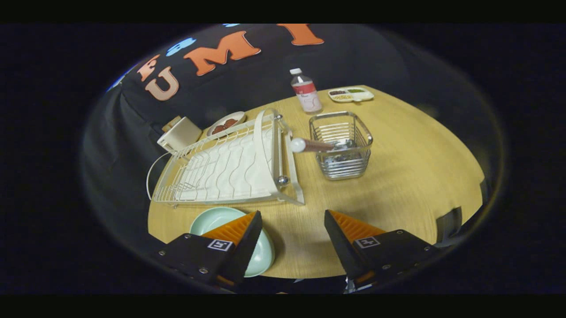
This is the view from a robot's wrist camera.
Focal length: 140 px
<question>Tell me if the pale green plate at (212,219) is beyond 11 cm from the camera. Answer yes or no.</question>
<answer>Yes.</answer>
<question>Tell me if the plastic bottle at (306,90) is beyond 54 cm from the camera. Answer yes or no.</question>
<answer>No.</answer>
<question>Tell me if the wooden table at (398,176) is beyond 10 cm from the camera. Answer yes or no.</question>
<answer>Yes.</answer>
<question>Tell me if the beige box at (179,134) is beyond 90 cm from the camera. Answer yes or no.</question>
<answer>No.</answer>
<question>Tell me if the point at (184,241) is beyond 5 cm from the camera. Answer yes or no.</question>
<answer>Yes.</answer>
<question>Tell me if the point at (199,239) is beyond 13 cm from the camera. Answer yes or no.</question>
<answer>No.</answer>
